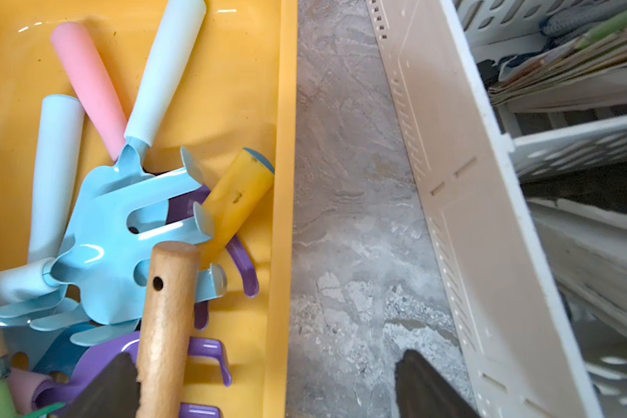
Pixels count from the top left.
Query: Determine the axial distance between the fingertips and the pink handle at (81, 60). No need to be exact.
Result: About 17 cm.
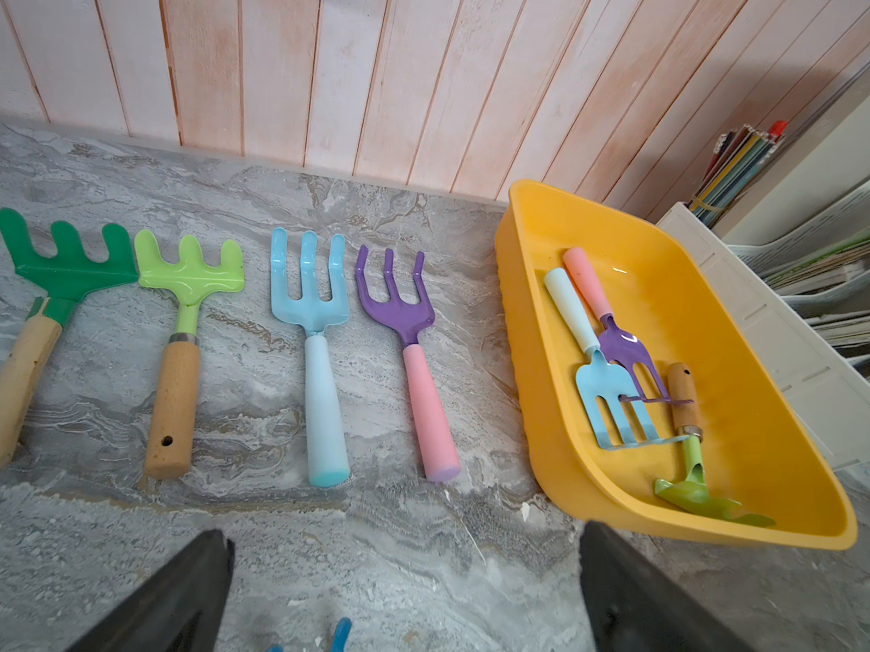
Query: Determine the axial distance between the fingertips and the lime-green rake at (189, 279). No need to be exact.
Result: About 21 cm.
